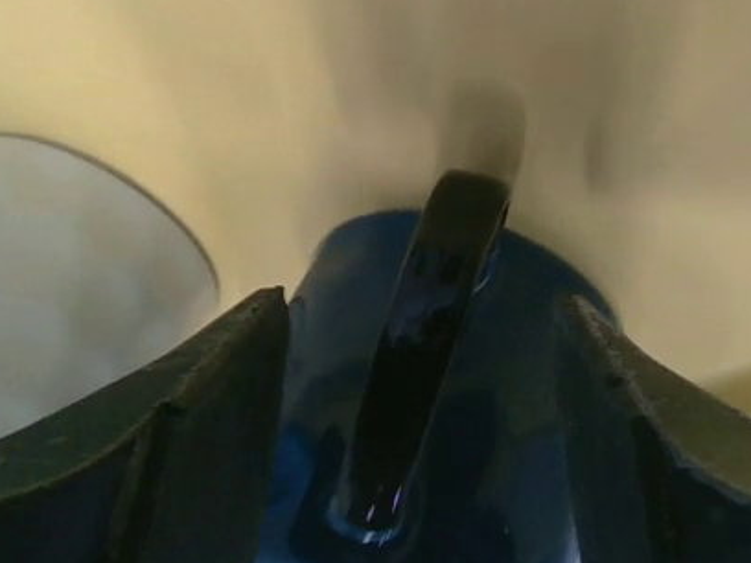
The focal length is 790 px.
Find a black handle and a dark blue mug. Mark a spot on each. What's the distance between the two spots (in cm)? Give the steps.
Black handle: pixel (459, 225), depth ~ 14.8 cm
Dark blue mug: pixel (415, 521), depth ~ 13.7 cm
Offset in the image plane ~ 5.1 cm
Depth offset = 14.8 - 13.7 = 1.1 cm
Distance = sqrt(offset in the image plane**2 + depth offset**2) = sqrt(5.1**2 + 1.1**2) = 5.2 cm
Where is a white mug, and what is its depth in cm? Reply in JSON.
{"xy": [30, 280], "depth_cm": 19.7}
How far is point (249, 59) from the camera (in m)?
0.17
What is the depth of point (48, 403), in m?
0.19
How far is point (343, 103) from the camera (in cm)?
17.1
